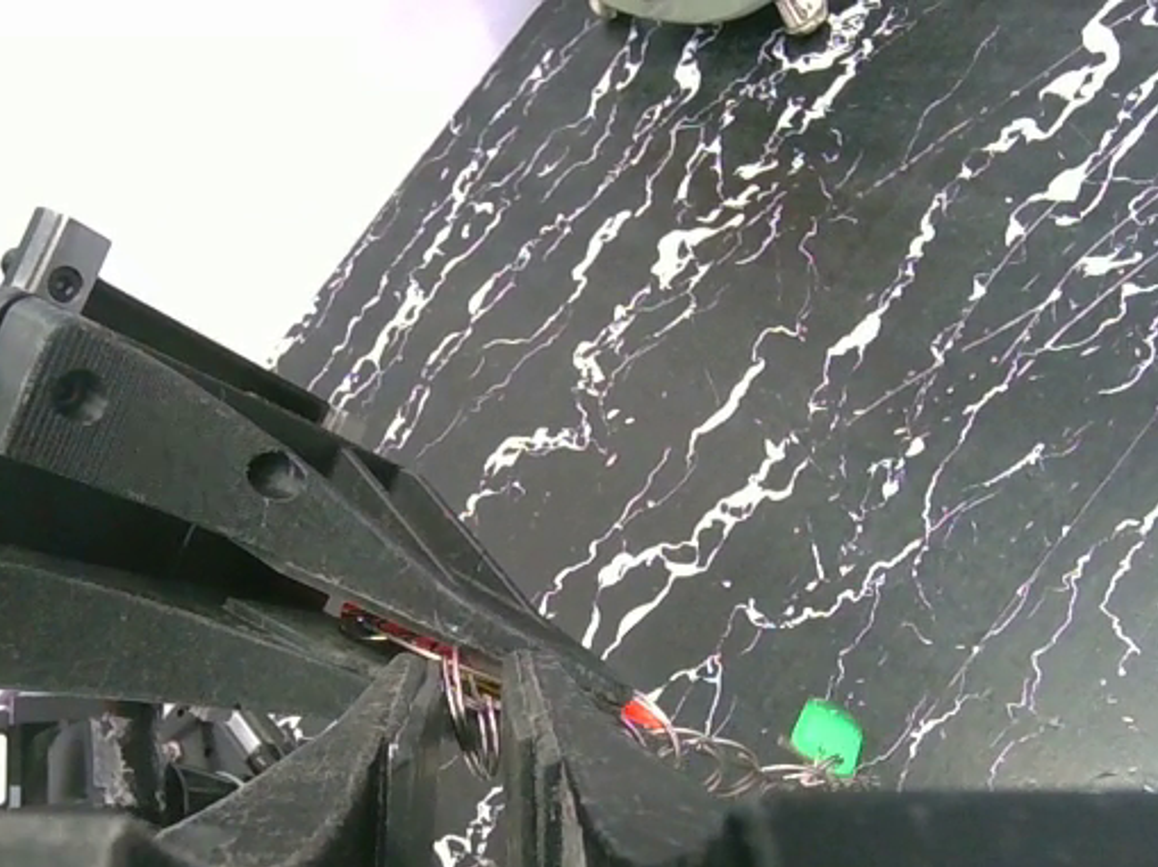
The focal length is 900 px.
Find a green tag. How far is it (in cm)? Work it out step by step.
Location: (824, 733)
Endpoints: (819, 761), (842, 711)
Span in the image = sqrt((842 - 819)^2 + (761 - 711)^2) = 55 px
Physical span: about 2.2 cm
Depth = focal length * physical span / span in the image = 900 * 2.2 / 55 = 36.0 cm
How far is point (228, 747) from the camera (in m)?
0.521
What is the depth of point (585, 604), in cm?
44.6
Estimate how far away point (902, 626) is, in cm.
36.7
